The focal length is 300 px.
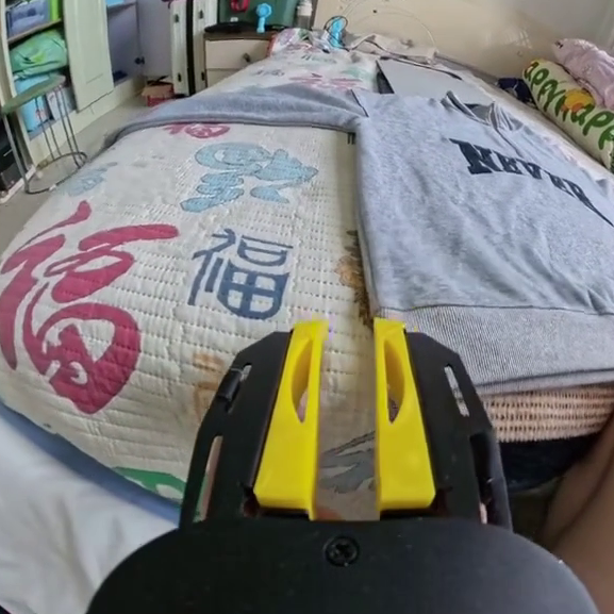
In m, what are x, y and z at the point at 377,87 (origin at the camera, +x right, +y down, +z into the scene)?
(0.249, -0.872, 0.978)

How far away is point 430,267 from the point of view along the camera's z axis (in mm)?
329

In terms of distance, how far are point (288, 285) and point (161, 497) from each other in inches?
13.08

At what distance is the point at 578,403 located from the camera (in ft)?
0.864

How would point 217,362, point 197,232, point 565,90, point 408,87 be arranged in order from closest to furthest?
1. point 217,362
2. point 197,232
3. point 408,87
4. point 565,90

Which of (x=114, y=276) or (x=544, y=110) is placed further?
(x=544, y=110)

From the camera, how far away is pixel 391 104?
2.457ft

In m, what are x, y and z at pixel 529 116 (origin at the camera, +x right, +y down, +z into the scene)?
(1.377, -1.261, 1.339)

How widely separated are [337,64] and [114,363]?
172.4 cm

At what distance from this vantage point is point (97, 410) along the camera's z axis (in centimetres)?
27.9

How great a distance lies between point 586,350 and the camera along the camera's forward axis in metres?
0.265

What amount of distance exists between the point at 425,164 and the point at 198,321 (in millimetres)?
500

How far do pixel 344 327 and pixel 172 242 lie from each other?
0.232 m

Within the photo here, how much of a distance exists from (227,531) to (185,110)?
824mm

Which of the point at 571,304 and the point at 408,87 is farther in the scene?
the point at 408,87

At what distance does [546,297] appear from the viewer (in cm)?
30.9

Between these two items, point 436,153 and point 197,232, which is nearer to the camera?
point 197,232

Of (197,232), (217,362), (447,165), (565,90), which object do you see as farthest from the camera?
(565,90)

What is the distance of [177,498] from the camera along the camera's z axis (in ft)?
1.032

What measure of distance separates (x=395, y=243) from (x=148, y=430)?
36.3 cm

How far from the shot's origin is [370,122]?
0.615 metres

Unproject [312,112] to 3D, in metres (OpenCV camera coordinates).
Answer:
(0.000, -0.466, 0.633)

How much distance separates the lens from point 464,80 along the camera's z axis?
156.0 cm
